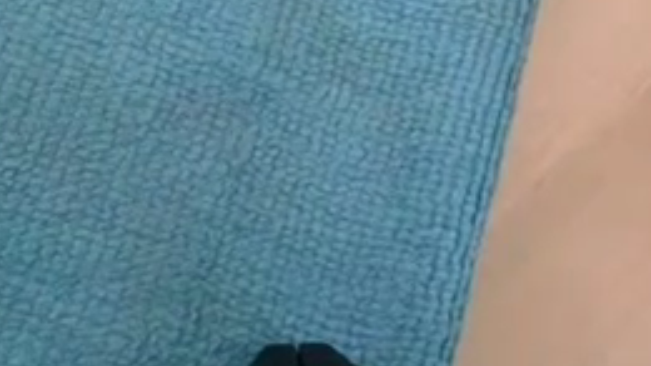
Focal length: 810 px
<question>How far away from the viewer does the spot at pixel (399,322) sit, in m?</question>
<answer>Approximately 0.110 m.</answer>
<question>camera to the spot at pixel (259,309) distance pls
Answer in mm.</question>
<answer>Approximately 105 mm.</answer>
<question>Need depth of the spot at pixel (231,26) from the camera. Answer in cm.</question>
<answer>Approximately 11.3 cm.</answer>
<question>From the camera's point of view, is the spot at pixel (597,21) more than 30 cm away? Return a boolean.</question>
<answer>False</answer>
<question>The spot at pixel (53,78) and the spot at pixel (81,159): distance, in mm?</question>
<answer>Approximately 11 mm.</answer>
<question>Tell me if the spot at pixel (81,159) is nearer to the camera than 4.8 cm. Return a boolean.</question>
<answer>False</answer>
